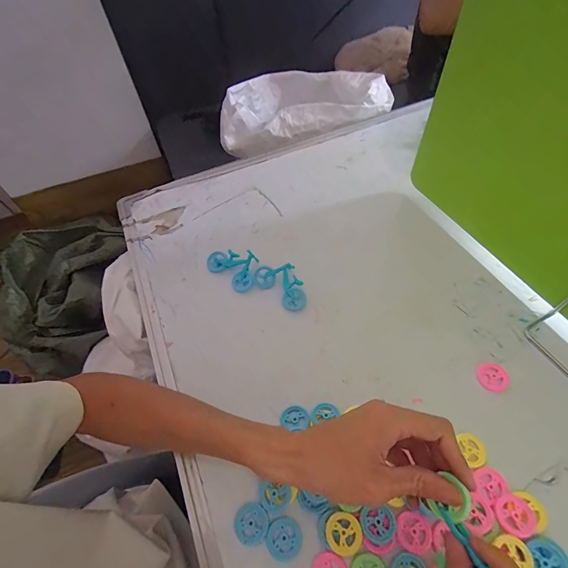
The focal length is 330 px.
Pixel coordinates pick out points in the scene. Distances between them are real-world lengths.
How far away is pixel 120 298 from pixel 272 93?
68.2cm

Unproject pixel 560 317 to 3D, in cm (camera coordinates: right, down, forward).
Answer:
(32.5, 3.9, 38.9)

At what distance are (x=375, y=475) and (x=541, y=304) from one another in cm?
32.3

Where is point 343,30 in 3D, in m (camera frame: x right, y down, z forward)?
(0.196, -0.835, 1.088)

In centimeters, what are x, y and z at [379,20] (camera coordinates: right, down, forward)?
(32.4, -88.9, 111.8)

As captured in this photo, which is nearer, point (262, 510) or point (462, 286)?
point (262, 510)

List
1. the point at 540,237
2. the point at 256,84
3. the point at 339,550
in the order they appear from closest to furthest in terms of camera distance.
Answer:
the point at 339,550 → the point at 540,237 → the point at 256,84

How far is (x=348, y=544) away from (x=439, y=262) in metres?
0.341

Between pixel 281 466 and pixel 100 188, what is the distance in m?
1.206

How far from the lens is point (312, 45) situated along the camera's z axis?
1009 mm

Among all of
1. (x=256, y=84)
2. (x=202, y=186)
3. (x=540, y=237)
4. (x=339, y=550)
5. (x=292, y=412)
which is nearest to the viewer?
(x=339, y=550)

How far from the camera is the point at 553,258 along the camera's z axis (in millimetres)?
436

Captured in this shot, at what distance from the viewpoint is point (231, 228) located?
19.84 inches

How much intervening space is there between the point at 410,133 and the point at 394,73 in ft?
2.565

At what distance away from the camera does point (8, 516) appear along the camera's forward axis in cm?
24.9

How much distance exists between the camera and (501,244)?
1.533ft

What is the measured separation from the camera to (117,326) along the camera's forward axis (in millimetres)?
436

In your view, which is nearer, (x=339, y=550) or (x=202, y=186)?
(x=339, y=550)

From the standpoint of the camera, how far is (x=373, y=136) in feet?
2.016

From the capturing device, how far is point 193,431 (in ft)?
0.900

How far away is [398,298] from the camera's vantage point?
43.5 cm

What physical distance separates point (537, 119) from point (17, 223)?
5.282ft
